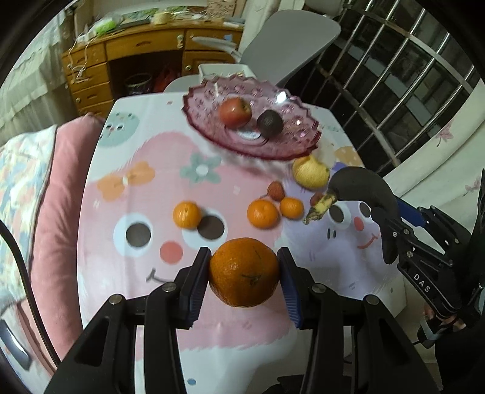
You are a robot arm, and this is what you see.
1. From the viewpoint of someone facing the lens, which side is the tangerine at [187, 215] on when compared to the dark avocado, left or right?
right
2. Is it true or false that the tangerine at [187, 215] lies on the side of the dark avocado opposite the left?
false
3. In a nearest-first ordering of the orange at [243, 267] and the tangerine at [187, 215] by distance from the camera, would placing the tangerine at [187, 215] second be correct or wrong?
correct
